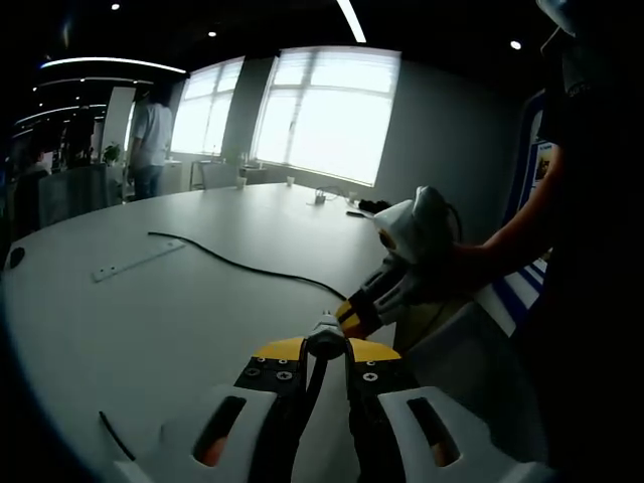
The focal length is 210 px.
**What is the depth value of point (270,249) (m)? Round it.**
Measured from the camera, point (270,249) is 0.6 meters away.

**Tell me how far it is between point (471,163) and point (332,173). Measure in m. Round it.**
Point (471,163) and point (332,173) sit about 1.6 meters from each other.

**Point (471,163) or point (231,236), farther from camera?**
Measured from the camera, the farther of point (471,163) and point (231,236) is point (471,163).

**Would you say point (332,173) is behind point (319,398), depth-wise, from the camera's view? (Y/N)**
Y

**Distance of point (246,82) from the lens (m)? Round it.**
Point (246,82) lies at roughly 2.5 meters from the camera.

